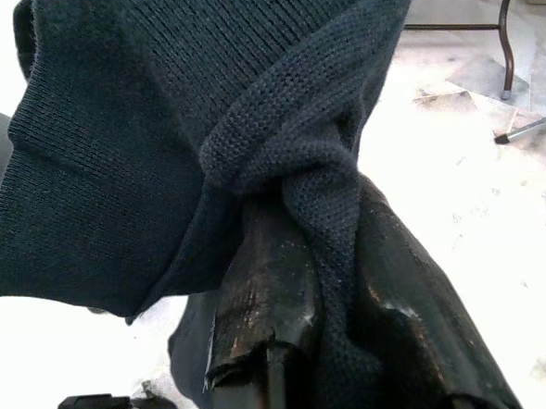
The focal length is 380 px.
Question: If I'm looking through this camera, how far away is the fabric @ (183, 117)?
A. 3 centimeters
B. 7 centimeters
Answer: B

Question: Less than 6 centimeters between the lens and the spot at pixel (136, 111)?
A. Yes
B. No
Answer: B

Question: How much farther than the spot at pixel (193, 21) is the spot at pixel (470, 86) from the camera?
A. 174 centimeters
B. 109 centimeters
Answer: B

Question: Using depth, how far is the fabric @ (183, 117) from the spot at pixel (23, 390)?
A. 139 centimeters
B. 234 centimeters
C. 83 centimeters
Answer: C

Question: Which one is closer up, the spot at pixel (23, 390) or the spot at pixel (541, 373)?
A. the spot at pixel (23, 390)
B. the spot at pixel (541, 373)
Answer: A

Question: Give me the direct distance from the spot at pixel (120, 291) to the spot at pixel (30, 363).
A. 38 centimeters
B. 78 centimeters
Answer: B

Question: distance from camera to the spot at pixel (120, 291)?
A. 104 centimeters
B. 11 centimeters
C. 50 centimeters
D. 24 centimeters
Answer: B

